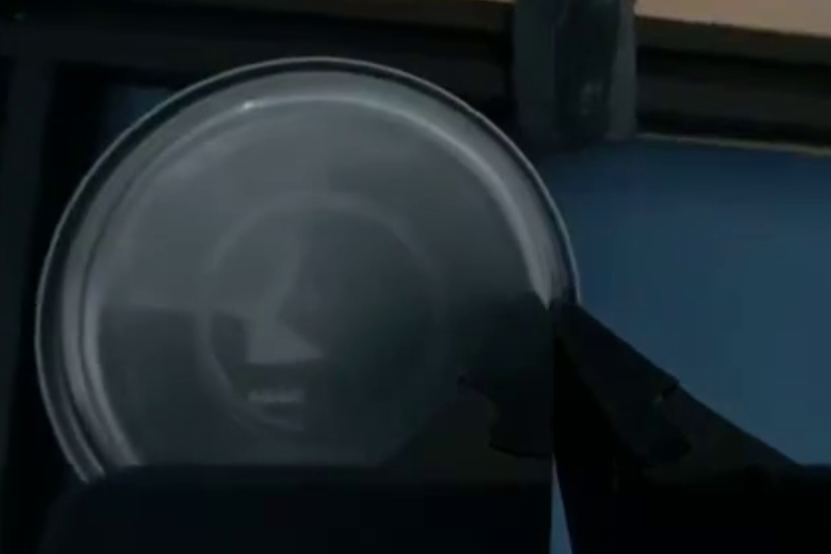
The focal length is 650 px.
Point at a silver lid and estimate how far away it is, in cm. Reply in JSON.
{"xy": [312, 219], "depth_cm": 11.3}
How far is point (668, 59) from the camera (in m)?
0.135
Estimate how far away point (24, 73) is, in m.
0.118
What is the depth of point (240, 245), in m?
0.111
